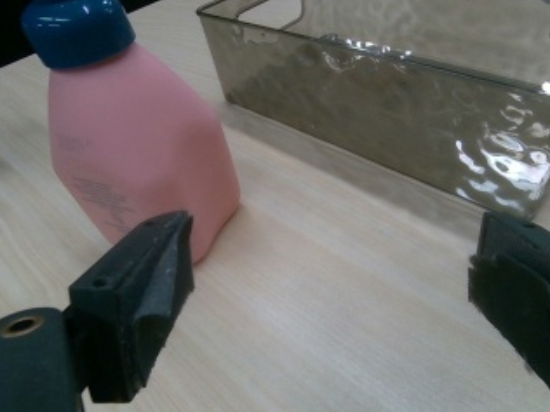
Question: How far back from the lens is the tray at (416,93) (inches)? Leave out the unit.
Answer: 7.4

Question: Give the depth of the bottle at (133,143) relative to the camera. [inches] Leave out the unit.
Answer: 6.4

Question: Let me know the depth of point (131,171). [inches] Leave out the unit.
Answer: 6.5

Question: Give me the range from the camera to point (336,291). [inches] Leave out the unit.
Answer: 7.5

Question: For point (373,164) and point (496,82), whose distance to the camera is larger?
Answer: point (373,164)

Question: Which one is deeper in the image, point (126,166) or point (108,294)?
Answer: point (126,166)

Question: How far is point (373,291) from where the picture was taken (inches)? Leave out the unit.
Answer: 7.4

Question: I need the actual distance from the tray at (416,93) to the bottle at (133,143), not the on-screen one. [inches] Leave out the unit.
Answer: 5.4

